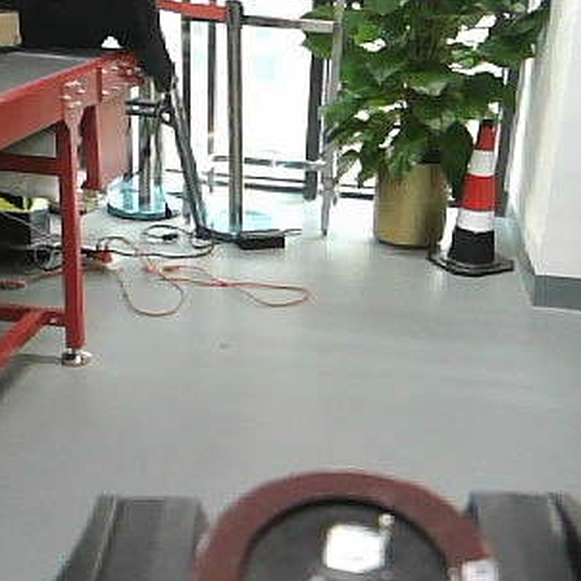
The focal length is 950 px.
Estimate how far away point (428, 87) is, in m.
3.092
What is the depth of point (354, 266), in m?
3.322
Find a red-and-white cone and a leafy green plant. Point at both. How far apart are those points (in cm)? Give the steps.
Red-and-white cone: at (472, 254), depth ≈ 330.2 cm
Leafy green plant: at (437, 20), depth ≈ 316.8 cm
Gap across the image ≈ 78.2 cm
Depth gap = 330.2 - 316.8 = 13.4 cm
Straight-line distance = sqrt(gap across the image^2 + depth gap^2) = sqrt(78.2^2 + 13.4^2) = 79.3 cm
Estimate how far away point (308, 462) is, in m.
2.140
